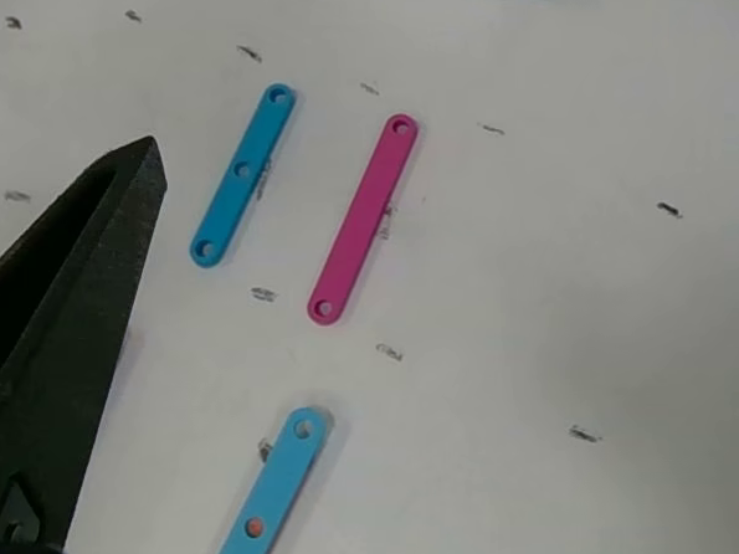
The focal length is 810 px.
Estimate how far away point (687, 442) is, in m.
0.383
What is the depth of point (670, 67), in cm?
46.7
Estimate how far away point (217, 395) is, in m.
0.420
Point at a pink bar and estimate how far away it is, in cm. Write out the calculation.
Position in the image: (348, 255)
Edge pixels: (318, 323), (406, 116)
Size in pixels = √((406 − 318)² + (323 − 116)²) = 225 px
True size ≈ 12.9 cm
Distance = focal length × true size / size in pixels = 810 × 12.9 / 225 = 46.4 cm
